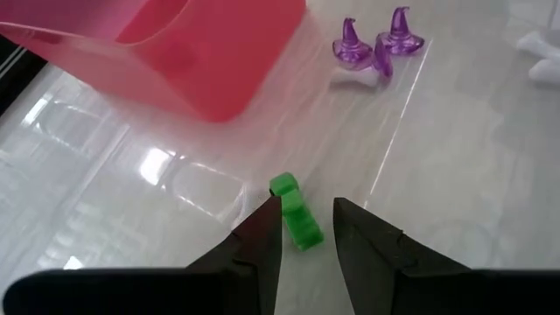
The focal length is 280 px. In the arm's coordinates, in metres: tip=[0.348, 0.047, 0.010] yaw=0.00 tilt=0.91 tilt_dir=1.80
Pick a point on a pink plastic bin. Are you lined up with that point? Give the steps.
Pink plastic bin: pixel (179, 55)
Going straight down, the gripper lands at: (311, 213)
Gap right in the image: about -0.041 m
Gap up in the image: about 0.054 m
Image right, in the arm's axes = (cos(yaw), sin(yaw)) = (cos(0.00), sin(0.00)) = (1.000, 0.000)
Image up, in the arm's axes = (-sin(yaw), cos(yaw)) = (0.000, 1.000)
Move = gap right * image right + gap up * image up = -0.041 * (1.000, 0.000) + 0.054 * (0.000, 1.000) = (-0.041, 0.054) m
New position = tip + move = (0.348, 0.047) + (-0.041, 0.054) = (0.307, 0.101) m
Distance to move = sqrt((-0.041)^2 + 0.054^2) = 0.068 m
Lined up (within 0.02 m)? 0.068 >= 0.02, so no
